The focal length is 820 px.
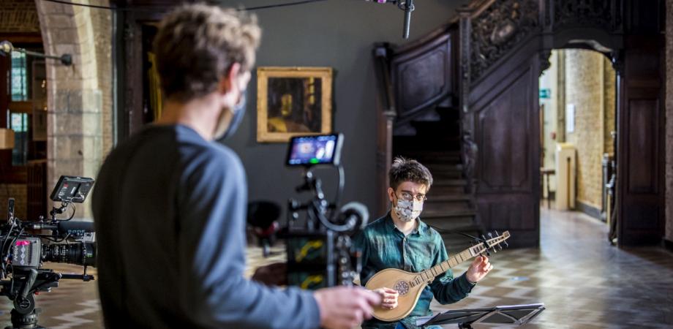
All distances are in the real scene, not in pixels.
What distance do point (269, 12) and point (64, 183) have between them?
6.83m

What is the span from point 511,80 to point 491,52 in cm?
44

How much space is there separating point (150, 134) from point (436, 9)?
32.9 feet

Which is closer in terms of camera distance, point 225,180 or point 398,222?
point 225,180

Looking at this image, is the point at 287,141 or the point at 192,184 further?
the point at 287,141

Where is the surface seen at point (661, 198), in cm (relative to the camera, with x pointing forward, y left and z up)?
(1043, -415, -43)

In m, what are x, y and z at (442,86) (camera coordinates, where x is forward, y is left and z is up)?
(11.68, -1.51, 1.11)

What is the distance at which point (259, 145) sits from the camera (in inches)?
434

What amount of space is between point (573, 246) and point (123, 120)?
6082mm

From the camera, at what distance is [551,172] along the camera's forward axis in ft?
55.0

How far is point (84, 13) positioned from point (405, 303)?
7500mm

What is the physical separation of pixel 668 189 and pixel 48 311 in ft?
23.2

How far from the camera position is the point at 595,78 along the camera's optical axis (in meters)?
14.3

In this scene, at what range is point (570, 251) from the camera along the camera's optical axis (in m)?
10.2

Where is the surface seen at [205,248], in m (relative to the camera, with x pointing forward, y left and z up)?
(1.46, 0.23, -0.15)

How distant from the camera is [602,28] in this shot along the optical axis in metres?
10.4

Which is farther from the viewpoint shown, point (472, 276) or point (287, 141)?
point (287, 141)

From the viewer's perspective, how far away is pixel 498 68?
10438 mm

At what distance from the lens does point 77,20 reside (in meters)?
9.66

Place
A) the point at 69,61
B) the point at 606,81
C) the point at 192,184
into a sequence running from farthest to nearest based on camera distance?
the point at 606,81 → the point at 69,61 → the point at 192,184

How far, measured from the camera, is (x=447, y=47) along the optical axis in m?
11.4

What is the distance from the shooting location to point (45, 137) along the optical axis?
1199 cm

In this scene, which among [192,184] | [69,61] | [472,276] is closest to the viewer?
[192,184]
